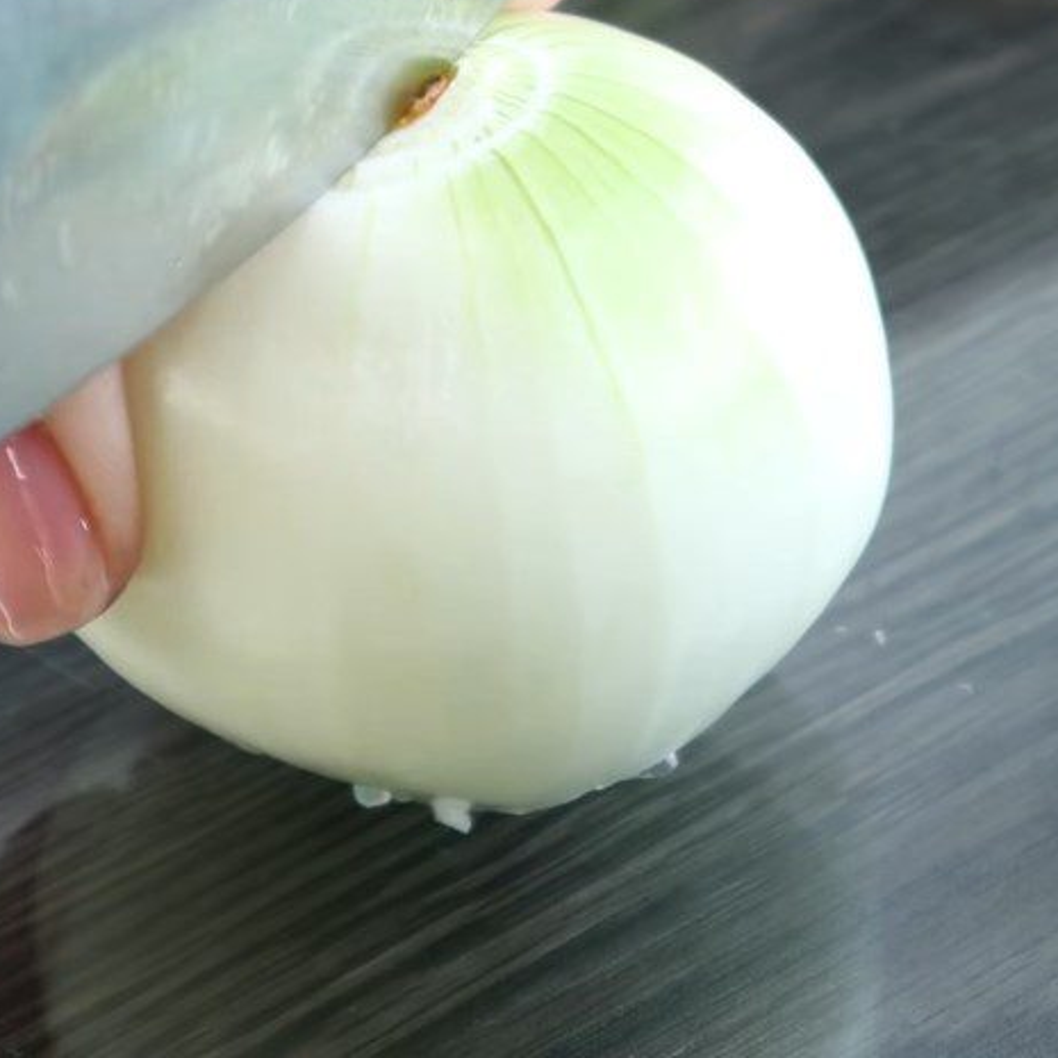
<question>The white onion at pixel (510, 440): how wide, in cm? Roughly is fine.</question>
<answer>About 7 cm.</answer>
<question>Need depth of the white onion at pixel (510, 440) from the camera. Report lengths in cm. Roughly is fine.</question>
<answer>About 33 cm.</answer>
